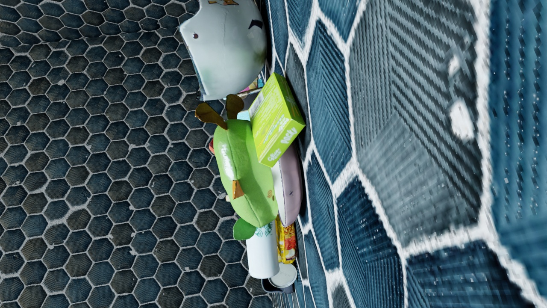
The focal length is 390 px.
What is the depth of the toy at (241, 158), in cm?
67.2
